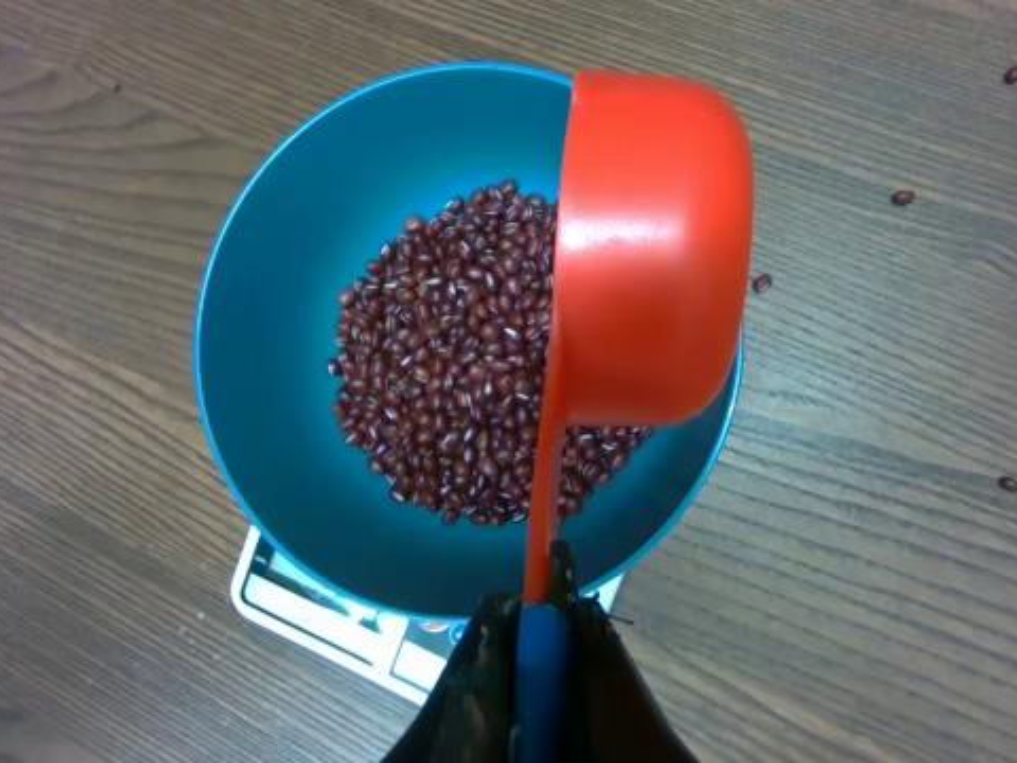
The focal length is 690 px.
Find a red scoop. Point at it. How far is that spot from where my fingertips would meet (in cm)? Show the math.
Where the fingertips would meet: pixel (558, 631), depth ≈ 9.5 cm
Red scoop: pixel (653, 234), depth ≈ 9.7 cm
Forward = object depth − fingertip depth = 9.7 − 9.5 = 0.2 cm
Right of the fingertips ≈ 1.3 cm
Down from the fingertips ≈ -5.5 cm
Total distance = √(forward² + right² + down²) = √(0.2² + 1.3² + (-5.5)²) = 5.7 cm
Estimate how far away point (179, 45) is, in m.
0.338
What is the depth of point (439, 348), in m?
0.253
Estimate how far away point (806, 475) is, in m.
0.287
